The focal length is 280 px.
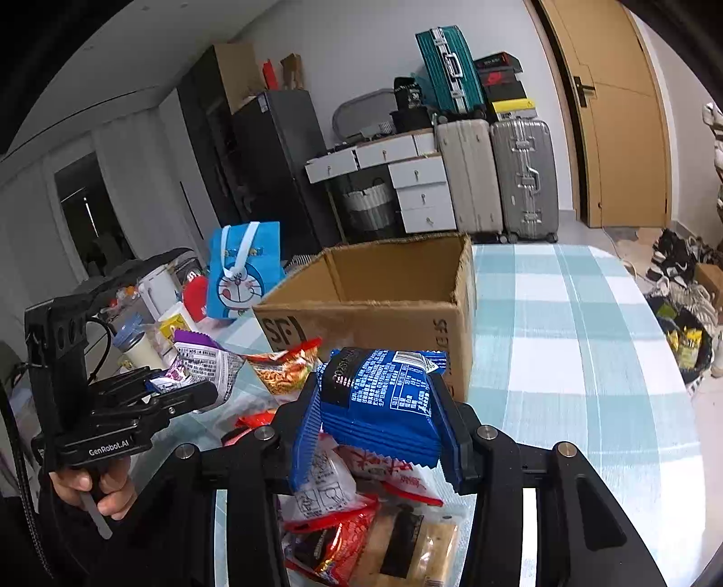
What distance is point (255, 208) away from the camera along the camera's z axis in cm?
258.5

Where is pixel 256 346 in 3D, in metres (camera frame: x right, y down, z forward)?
(-0.204, 0.058, 0.448)

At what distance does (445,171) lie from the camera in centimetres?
180.4

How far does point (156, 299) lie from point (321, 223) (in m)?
1.803

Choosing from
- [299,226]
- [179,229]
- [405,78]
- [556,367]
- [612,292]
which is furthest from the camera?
[179,229]

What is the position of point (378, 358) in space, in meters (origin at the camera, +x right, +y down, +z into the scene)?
(0.002, 0.021, 0.126)

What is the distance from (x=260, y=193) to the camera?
242.5 centimetres

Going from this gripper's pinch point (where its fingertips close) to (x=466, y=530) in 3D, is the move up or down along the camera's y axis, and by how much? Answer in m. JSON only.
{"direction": "down", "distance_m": 0.126}

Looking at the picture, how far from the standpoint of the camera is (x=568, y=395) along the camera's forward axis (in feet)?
0.706

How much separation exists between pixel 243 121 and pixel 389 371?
2934mm

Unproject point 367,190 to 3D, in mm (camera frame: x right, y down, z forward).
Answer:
(-59, -991, 2103)

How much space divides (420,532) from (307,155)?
107.67 inches

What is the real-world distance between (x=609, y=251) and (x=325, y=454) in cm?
206.6

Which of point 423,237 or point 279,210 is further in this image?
point 279,210

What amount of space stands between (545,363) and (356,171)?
7.793 feet

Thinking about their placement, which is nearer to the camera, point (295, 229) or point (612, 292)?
point (612, 292)

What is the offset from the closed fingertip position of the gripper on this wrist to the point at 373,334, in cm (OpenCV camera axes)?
(-0.2, -1.9, 10.0)

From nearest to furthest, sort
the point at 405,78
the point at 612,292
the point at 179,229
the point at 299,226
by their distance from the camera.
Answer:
the point at 612,292
the point at 405,78
the point at 299,226
the point at 179,229

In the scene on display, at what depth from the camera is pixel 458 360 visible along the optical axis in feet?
0.700

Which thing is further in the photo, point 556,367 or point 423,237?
point 423,237

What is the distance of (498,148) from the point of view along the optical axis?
5.004 feet

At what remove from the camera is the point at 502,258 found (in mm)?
484

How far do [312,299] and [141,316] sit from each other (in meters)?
0.976

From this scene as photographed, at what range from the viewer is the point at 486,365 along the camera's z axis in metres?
0.286

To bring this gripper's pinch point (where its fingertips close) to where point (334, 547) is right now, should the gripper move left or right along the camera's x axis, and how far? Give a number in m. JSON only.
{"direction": "left", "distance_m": 0.027}

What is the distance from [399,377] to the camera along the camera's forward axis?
0.372ft

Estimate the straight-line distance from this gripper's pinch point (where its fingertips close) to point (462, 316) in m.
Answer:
0.101
